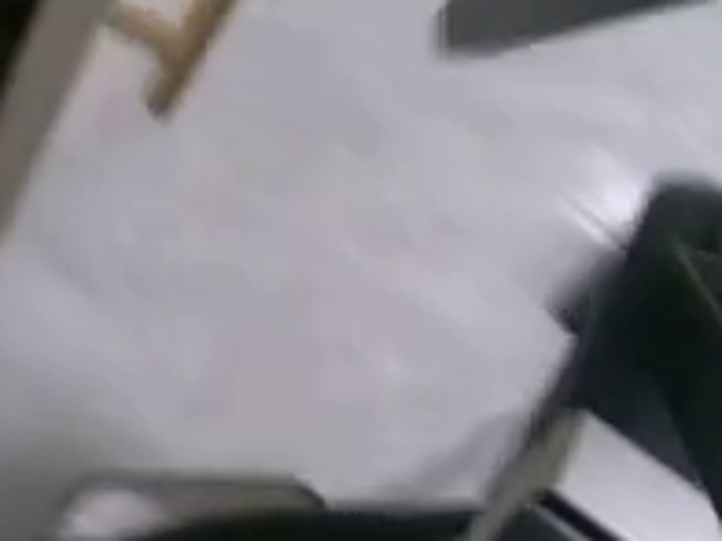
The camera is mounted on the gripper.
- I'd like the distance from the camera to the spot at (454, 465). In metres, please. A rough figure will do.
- approximately 1.12 metres
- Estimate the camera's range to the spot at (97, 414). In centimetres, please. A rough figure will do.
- approximately 93 centimetres
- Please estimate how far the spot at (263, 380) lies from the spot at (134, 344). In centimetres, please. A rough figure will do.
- approximately 12 centimetres
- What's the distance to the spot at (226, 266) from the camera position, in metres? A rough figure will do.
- approximately 1.06 metres
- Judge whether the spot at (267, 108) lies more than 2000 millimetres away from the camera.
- no
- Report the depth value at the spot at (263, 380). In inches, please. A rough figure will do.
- approximately 41 inches
